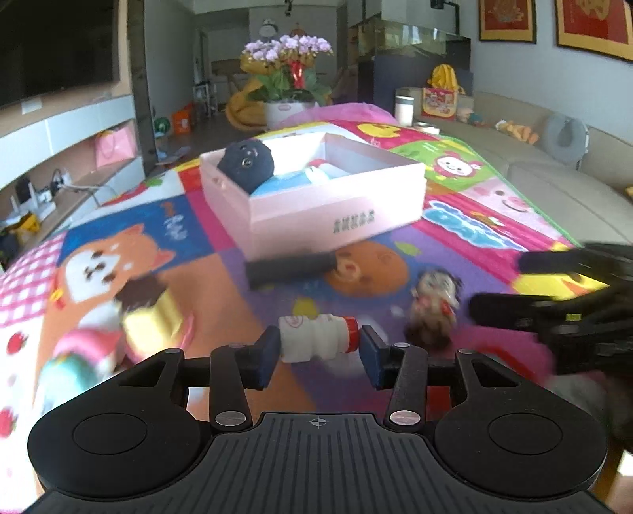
Which one is more in the foreground, the pink box located at (317,206) or point (453,49)?
Answer:
the pink box located at (317,206)
distance camera point (254,376)
Answer:
about 0.090 metres
Distance of point (203,277) from the lens?
Answer:
about 0.244 metres
What depth does the camera see point (236,339) at?
Answer:
about 0.190 metres
Is point (86,371) nearer to the camera than point (159,171), or the other way round?
Answer:
point (86,371)
How far away does point (415,67) sit from the point where this was shot?
Answer:
about 1.941 metres
How far are the pink box located at (317,206) and point (203,277) from each other?
Answer:
about 0.115 metres
Can you estimate how far point (159,171) is from point (236,339)?
Answer:
about 2.532 metres
